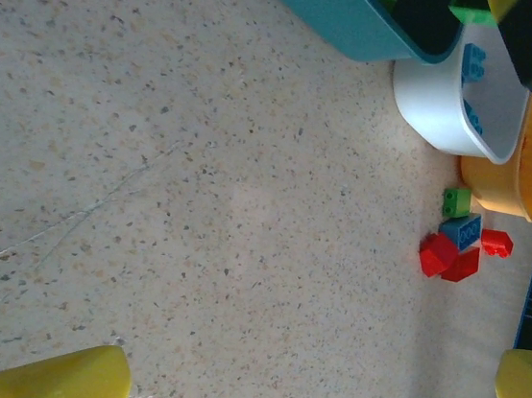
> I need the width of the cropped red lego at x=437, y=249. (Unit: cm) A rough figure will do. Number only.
4
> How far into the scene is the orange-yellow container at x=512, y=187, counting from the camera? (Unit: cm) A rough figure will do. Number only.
39
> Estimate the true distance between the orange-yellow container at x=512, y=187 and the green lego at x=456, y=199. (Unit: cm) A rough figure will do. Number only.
6
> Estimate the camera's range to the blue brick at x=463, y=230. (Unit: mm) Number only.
425
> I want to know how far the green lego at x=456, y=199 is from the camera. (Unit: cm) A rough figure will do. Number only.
41
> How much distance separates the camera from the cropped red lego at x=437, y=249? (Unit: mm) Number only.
386
